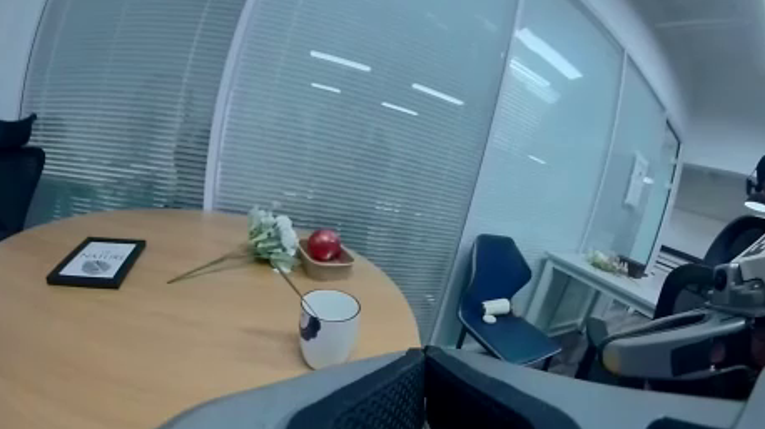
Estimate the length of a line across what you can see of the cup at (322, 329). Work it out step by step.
True size ≈ 7.2 cm
Edges: (299, 329), (358, 329)
Apparent size = 358 - 299 = 59 px
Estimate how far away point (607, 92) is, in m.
1.389
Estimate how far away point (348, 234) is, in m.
1.009
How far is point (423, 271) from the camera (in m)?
1.197
